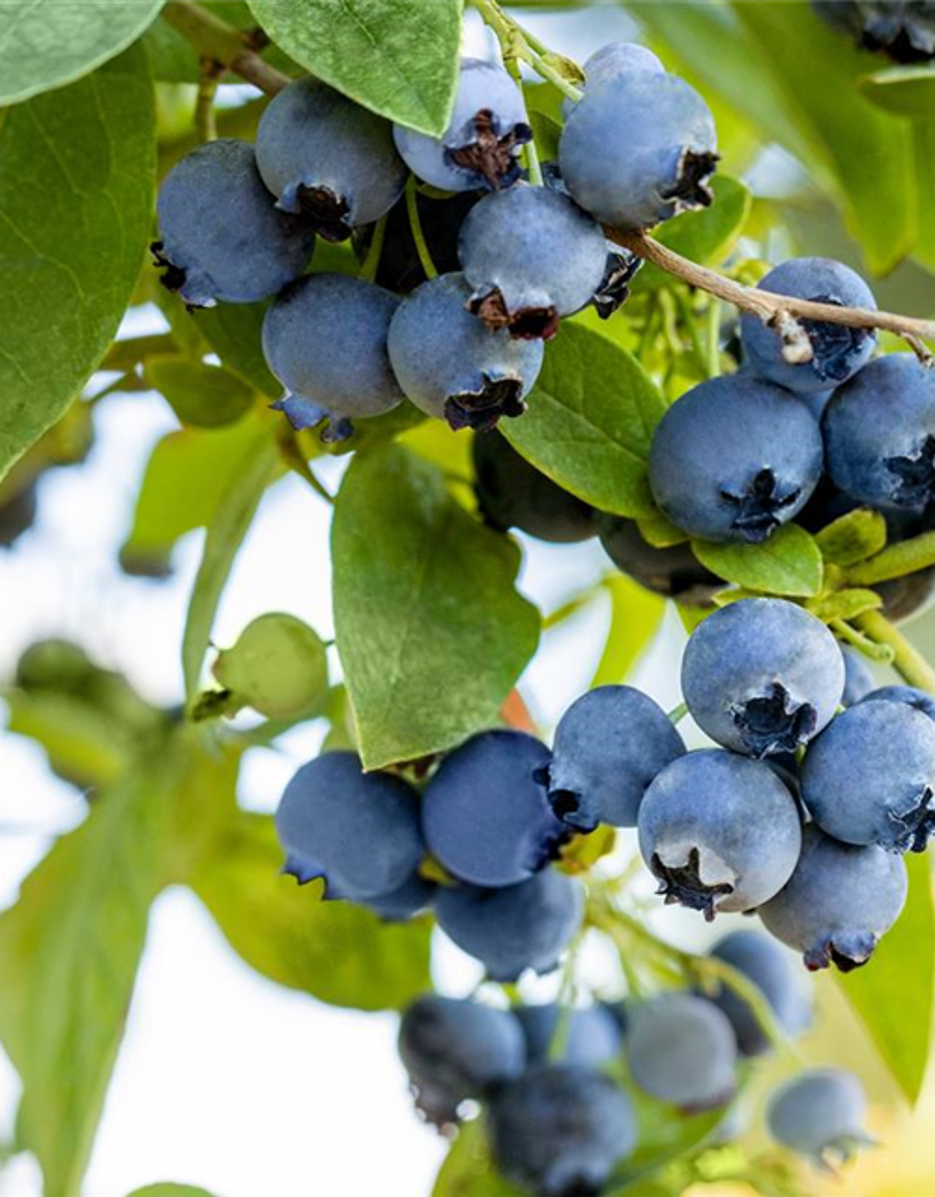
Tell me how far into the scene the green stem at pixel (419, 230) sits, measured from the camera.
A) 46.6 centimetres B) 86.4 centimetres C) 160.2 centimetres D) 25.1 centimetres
D) 25.1 centimetres

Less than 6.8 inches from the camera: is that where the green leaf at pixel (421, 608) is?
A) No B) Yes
A) No

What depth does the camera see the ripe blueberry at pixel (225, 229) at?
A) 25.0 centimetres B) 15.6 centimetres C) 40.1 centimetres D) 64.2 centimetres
A) 25.0 centimetres

